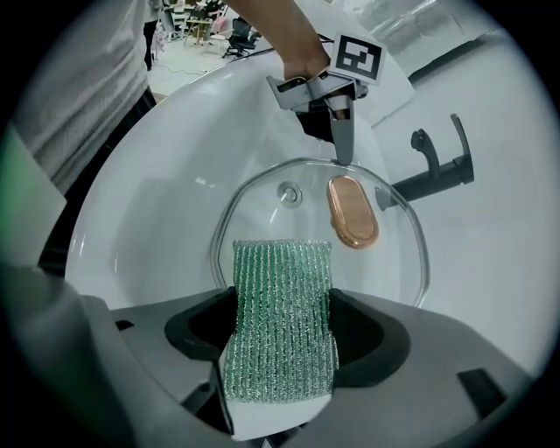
**Quick one: depth of the lid at (262, 213)? (Use "can't see it" if it's out of view.)**
247 millimetres

**what depth is the surface at (320, 297) at**
84 millimetres

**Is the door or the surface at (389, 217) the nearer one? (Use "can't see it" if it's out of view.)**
can't see it

**Tell me which of the surface at (320, 226) and the surface at (184, 194) sits nearer to the lens.**
The surface at (184, 194)

**So how far away from us is the sponge in this picture? (Use "can't see it" if it's out of view.)**
78 millimetres

